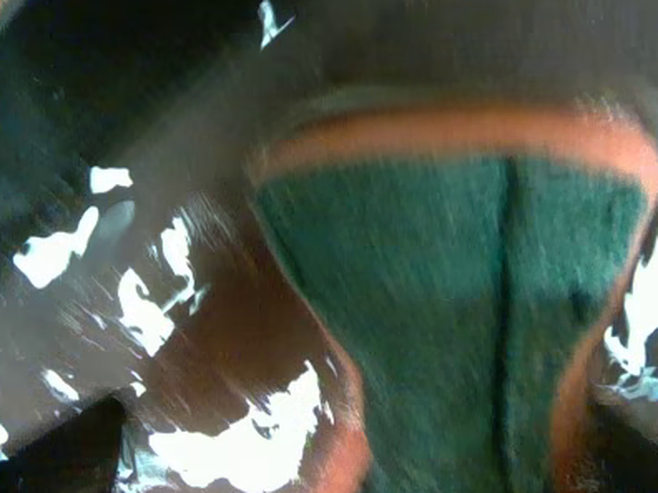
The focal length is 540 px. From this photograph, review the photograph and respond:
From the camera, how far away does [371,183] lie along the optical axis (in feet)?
0.249

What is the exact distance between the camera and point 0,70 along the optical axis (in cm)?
9.5

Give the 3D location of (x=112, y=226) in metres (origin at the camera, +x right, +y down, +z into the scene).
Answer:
(-0.039, -0.004, 0.098)

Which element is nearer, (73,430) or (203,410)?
(73,430)

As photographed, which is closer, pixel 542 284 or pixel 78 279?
pixel 542 284

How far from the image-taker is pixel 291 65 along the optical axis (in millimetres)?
80

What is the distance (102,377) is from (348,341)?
5.3cm

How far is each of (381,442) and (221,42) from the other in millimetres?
69

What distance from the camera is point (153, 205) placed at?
0.313 ft

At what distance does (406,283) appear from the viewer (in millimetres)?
78

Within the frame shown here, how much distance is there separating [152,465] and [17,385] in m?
0.032

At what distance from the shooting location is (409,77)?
0.257 feet

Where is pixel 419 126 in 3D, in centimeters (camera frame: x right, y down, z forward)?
(1.3, -1.7, 7.5)

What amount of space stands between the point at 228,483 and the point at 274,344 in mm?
33

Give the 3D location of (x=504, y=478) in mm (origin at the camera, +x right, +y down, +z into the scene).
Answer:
(27, 36, 84)

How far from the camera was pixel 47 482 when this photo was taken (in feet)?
0.226

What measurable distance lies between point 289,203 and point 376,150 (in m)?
0.015

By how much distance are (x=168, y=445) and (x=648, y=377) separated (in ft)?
0.286

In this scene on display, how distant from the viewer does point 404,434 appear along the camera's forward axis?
0.087 m

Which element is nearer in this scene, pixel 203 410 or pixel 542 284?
pixel 542 284

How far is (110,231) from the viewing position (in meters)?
0.098
